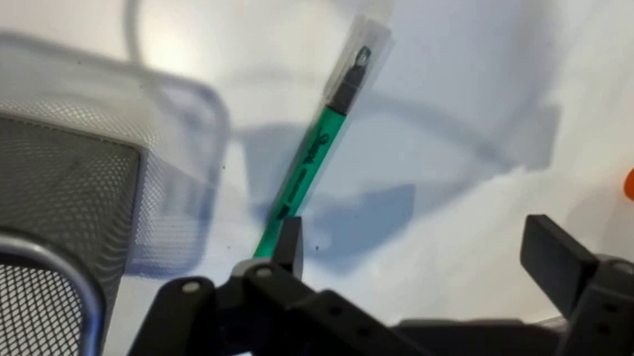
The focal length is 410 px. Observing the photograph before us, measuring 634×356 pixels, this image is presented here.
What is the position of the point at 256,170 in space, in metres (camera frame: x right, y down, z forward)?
(-0.029, -0.003, 0.200)

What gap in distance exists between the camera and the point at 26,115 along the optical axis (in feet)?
0.582

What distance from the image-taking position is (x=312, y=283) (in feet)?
0.747

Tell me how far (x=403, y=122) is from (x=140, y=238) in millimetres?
141

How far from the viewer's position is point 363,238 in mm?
222

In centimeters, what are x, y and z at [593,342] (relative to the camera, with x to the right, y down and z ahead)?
(5.3, 3.2, 7.6)

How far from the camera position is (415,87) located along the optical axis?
0.196 metres

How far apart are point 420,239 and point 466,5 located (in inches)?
4.79

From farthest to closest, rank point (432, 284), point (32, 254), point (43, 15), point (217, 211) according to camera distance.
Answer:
point (432, 284), point (217, 211), point (43, 15), point (32, 254)

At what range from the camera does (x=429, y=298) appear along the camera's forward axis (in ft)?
0.799

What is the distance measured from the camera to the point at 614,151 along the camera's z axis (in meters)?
0.225

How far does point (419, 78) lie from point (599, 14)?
0.095m

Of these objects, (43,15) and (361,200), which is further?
(361,200)

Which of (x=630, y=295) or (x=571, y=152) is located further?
(x=571, y=152)

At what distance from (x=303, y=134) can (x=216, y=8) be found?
6.5 cm

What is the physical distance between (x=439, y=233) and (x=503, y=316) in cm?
8.2

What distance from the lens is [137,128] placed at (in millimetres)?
185

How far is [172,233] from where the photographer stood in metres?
0.205

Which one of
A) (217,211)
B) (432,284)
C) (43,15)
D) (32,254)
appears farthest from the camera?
(432,284)

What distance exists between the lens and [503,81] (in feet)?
0.660

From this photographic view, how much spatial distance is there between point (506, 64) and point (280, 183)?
0.126m

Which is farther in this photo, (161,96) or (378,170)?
(378,170)

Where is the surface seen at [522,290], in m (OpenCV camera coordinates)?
(0.130, 0.071, 0.252)
